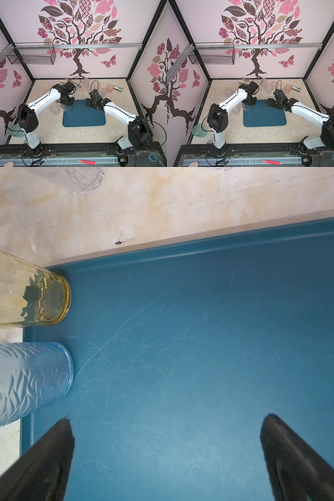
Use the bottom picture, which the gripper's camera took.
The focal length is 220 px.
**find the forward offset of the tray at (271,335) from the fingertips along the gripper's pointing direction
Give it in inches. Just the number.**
4.0

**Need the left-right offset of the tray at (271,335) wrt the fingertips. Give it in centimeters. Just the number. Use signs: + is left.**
-8.8

